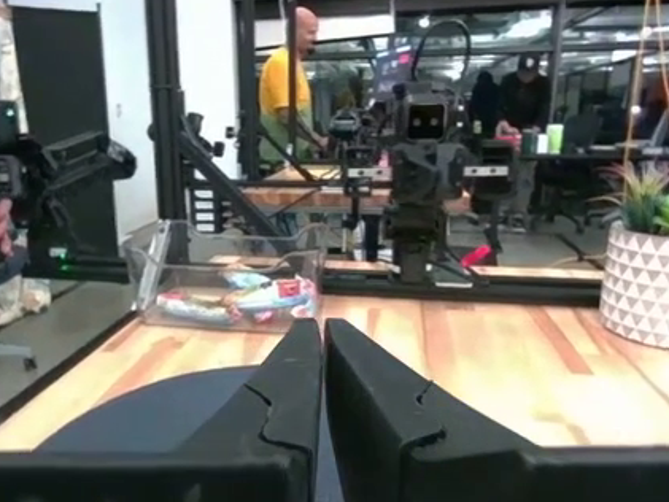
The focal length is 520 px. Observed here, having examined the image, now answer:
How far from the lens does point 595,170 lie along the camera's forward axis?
13.917ft

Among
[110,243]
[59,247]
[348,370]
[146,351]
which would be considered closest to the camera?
[348,370]

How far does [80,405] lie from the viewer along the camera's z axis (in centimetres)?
45.6

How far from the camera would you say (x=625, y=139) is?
13.754ft

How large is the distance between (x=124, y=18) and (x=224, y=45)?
2.326ft

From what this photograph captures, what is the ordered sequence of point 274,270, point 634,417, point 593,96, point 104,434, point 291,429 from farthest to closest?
point 593,96 > point 274,270 > point 634,417 > point 104,434 > point 291,429

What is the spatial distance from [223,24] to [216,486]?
4.08 meters

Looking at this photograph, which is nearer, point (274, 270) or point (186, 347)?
point (186, 347)

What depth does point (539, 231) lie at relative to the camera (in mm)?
4737

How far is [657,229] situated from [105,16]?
3.52 meters

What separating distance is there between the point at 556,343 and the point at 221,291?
40.9cm

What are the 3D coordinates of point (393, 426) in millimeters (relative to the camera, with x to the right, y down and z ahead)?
(7, 22, 65)

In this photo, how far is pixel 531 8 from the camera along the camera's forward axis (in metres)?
4.60

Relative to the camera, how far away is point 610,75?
463.5cm

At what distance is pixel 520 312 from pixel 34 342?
8.241 feet

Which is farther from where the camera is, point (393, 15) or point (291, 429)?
point (393, 15)

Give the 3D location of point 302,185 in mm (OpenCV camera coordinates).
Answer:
(-119, -237, 1869)

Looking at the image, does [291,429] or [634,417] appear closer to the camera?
[291,429]

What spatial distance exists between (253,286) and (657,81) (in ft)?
16.64

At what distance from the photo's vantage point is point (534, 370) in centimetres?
55.4

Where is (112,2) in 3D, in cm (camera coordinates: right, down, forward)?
(-145.0, -162.3, 324.2)

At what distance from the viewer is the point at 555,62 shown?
465.0 centimetres

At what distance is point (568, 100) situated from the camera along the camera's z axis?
4.58m
